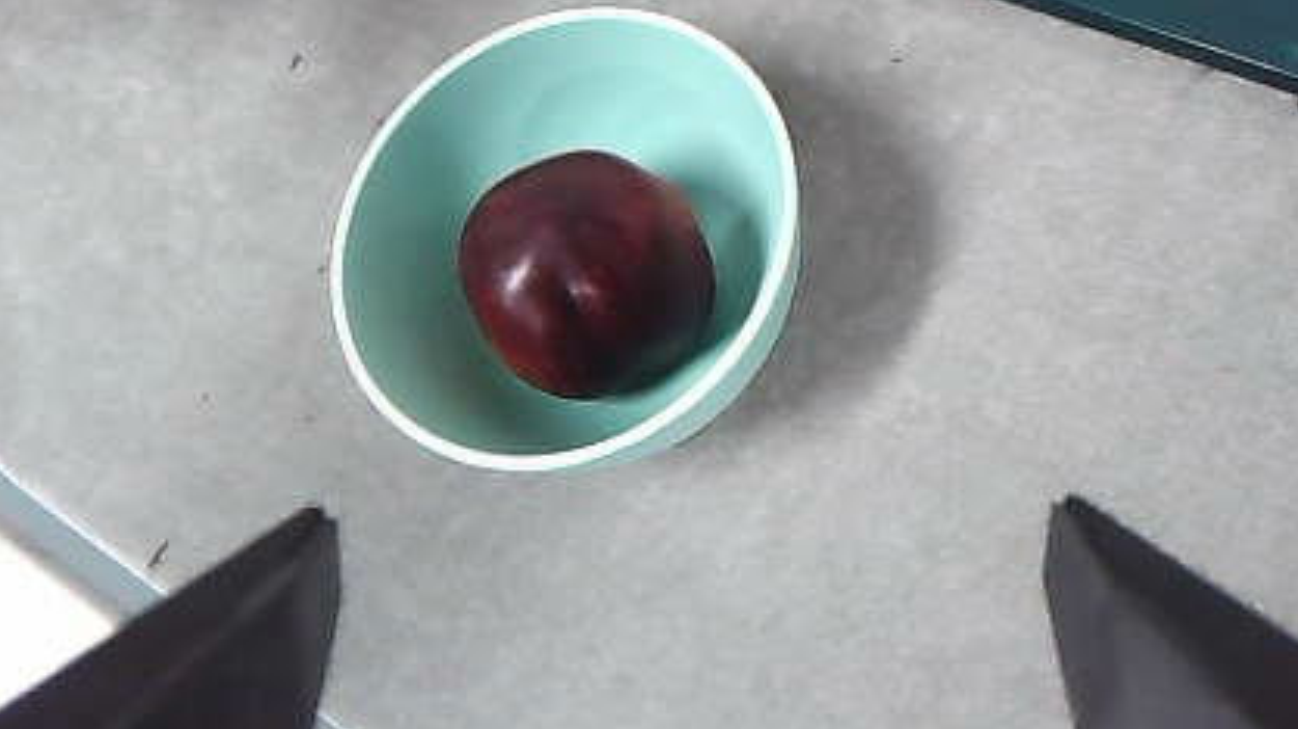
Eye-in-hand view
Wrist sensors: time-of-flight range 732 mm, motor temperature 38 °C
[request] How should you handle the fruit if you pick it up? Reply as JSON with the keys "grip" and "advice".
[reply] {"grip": "gentle", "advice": "Close your fingers slowly around its sides and avoid squeezing hard, as it could bruise."}
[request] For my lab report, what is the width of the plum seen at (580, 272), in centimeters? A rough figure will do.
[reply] 6
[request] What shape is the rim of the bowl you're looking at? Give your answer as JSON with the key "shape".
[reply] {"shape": "round"}
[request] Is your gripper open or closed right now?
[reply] Your gripper is open.
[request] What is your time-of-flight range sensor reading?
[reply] 732 mm
